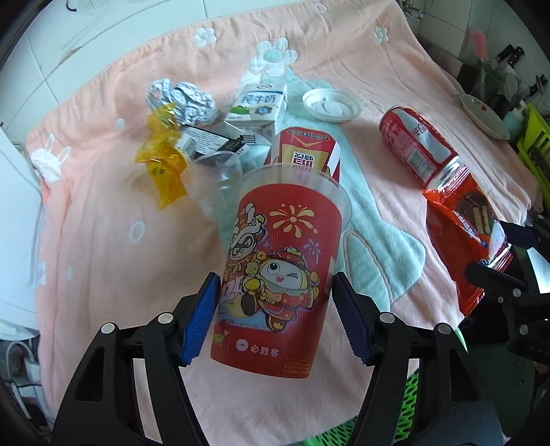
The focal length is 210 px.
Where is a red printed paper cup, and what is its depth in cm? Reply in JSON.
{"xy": [282, 257], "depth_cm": 10.1}
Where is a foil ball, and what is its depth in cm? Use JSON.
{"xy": [182, 100], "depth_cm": 21.6}
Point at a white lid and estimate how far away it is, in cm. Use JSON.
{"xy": [332, 105], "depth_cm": 29.3}
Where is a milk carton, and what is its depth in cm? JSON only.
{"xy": [258, 106], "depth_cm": 23.9}
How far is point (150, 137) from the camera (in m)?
0.175
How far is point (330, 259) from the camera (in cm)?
11.5
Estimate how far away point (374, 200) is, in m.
0.218
